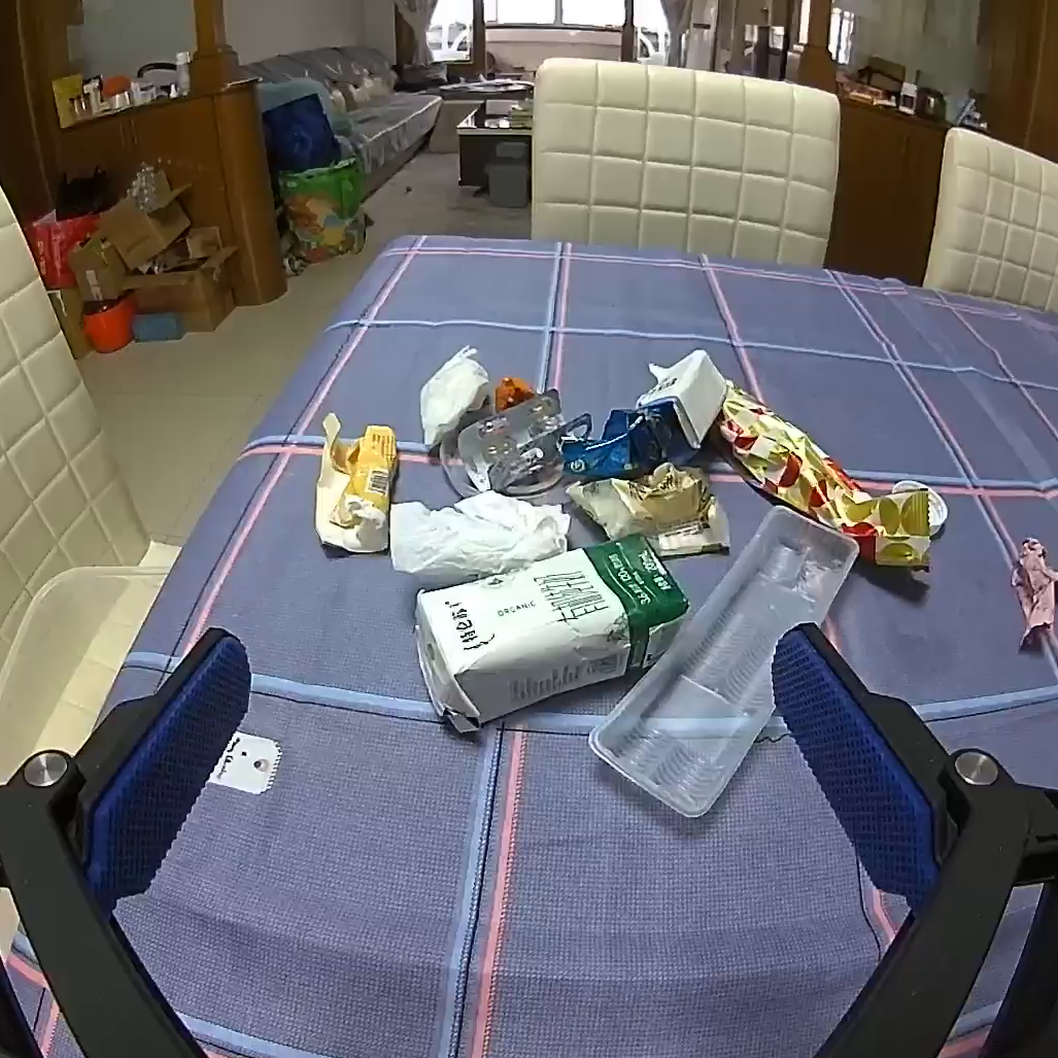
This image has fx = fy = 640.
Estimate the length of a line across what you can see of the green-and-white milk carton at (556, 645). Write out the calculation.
Real size ≈ 5.5 cm
Edges: (529, 566), (572, 690)
Size in the image = sqrt((572 - 529)^2 + (690 - 566)^2) = 131 px
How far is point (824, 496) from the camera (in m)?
0.320
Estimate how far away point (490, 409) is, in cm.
41.5
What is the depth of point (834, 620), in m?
0.284
